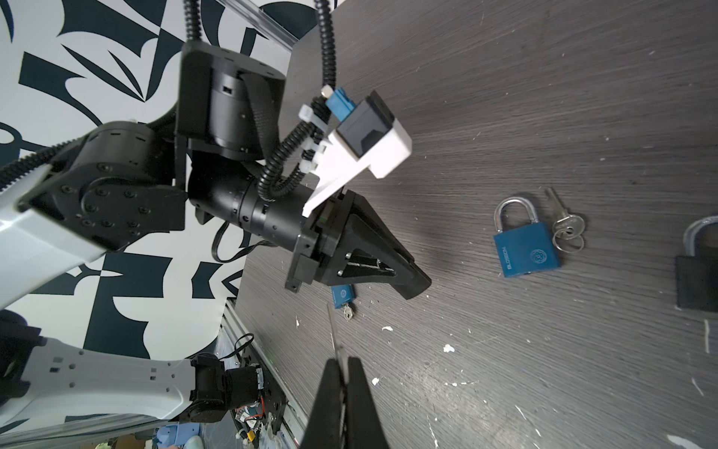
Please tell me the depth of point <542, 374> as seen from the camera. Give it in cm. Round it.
19 cm
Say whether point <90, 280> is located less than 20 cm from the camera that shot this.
nope
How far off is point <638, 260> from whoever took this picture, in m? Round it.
0.16 m
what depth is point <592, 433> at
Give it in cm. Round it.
16 cm
